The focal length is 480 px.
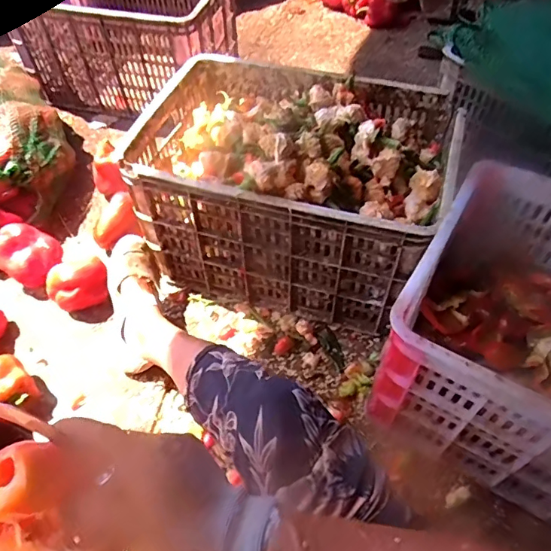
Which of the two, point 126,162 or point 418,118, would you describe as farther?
point 418,118

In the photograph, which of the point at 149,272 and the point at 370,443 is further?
the point at 149,272

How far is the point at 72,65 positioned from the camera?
1.231 m

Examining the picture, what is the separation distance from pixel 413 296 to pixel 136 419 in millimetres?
497

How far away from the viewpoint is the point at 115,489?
1.041 ft

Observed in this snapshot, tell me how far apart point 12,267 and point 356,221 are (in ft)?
2.114

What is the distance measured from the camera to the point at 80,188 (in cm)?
114.9

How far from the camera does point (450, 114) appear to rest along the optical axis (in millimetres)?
880

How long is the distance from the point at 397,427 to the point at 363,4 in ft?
4.724

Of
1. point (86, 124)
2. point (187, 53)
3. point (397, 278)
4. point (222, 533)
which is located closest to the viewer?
point (222, 533)

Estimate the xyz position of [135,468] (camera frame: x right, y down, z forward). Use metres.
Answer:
(-0.091, 0.126, 0.316)

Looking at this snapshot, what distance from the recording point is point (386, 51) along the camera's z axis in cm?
147.8

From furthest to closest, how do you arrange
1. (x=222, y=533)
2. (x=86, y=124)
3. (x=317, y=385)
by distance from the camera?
1. (x=86, y=124)
2. (x=317, y=385)
3. (x=222, y=533)

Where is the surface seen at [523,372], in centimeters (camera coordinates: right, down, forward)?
(34.0, 13.4, 66.4)

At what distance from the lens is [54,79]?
1279mm

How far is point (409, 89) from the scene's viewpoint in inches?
33.71

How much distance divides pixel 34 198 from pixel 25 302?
0.234 meters

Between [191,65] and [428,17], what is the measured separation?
3.725 ft

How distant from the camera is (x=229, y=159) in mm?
800

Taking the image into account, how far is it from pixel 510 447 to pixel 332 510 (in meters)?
0.324

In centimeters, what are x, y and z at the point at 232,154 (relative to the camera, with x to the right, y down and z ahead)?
(-7.0, -19.8, 79.6)

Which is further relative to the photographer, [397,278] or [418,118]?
[418,118]

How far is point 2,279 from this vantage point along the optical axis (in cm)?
99.5
